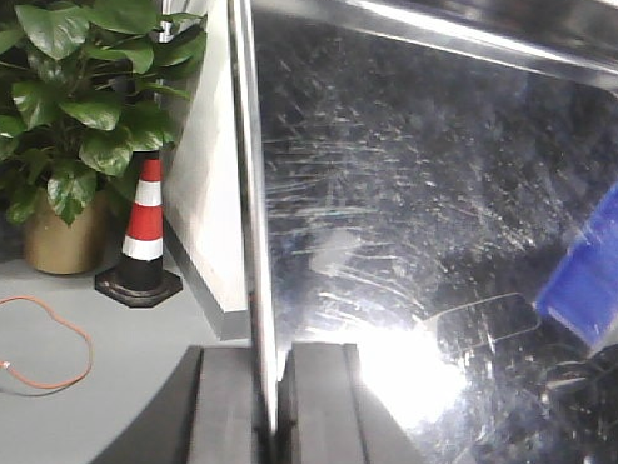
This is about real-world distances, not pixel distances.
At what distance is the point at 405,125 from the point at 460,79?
0.04 metres

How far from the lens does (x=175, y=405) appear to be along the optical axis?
0.10 metres

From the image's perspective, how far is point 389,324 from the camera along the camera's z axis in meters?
0.20

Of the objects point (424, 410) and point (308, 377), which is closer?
point (308, 377)

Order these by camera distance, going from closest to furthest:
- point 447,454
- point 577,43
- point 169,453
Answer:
point 169,453, point 447,454, point 577,43

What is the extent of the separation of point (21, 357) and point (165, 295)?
0.54 meters

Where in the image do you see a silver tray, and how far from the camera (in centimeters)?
(438, 245), 22.4 centimeters

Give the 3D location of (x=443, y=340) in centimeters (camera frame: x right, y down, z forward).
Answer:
(4.5, 3.6, 21.2)

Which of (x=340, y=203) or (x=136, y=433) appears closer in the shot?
(x=136, y=433)

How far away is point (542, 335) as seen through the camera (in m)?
0.24

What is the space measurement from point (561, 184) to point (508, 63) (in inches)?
2.27

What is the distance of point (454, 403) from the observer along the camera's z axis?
20.6 centimetres

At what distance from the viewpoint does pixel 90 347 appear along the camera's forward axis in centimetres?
175.5

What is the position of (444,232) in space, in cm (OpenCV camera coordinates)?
(4.9, 0.0, 22.7)

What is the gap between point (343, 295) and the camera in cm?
19.6

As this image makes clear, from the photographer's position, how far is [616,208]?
296mm

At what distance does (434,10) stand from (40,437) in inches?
58.23

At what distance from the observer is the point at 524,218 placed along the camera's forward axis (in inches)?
10.02
